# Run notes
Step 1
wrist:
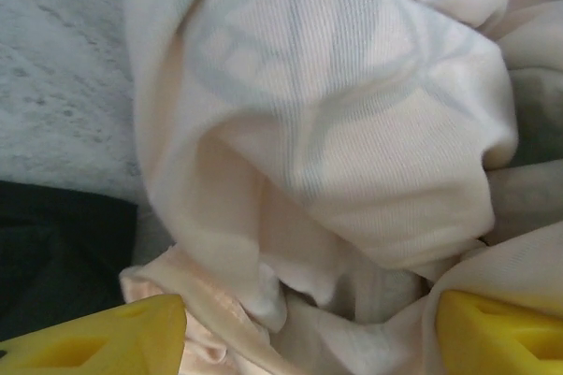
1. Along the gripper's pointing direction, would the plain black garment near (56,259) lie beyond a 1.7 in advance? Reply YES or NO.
NO
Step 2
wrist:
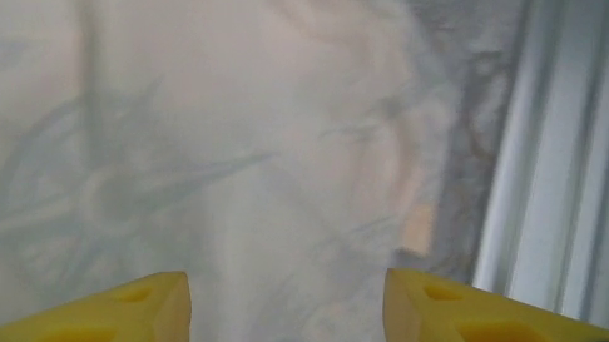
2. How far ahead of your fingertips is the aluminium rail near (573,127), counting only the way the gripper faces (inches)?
5.3 in
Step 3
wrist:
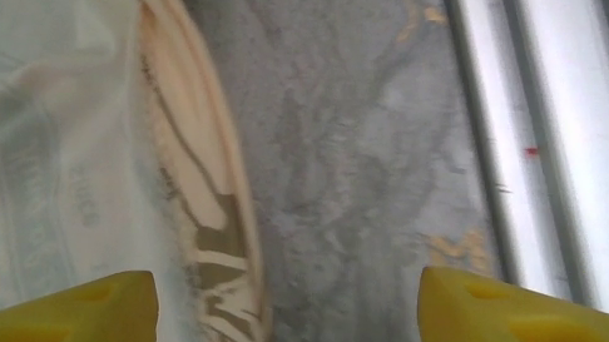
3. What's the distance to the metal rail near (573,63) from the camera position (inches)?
5.7 in
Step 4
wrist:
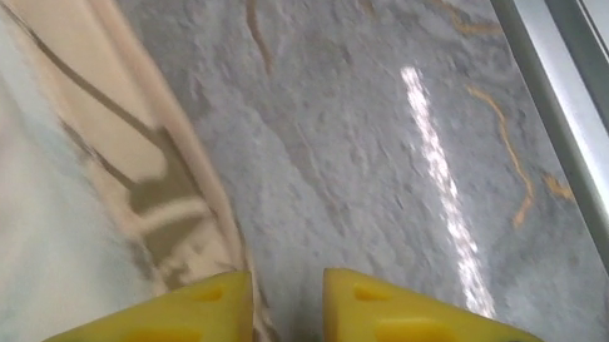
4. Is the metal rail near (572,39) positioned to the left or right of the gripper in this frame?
right
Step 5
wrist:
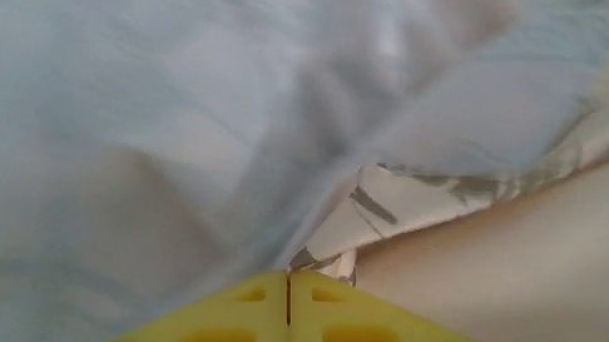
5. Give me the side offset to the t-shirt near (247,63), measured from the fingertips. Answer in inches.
left: 0.4 in
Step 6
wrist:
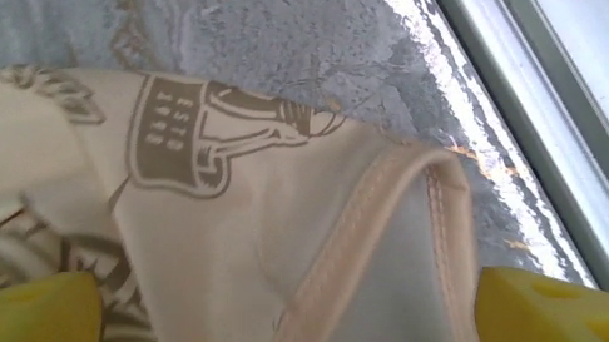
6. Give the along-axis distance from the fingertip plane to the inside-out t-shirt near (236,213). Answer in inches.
1.6 in
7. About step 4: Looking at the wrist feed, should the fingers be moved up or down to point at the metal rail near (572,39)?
up
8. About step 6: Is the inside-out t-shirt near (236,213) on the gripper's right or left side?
left
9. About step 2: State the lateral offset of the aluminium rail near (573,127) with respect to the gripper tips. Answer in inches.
right: 5.3 in
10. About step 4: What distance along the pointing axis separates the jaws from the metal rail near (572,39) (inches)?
2.2 in
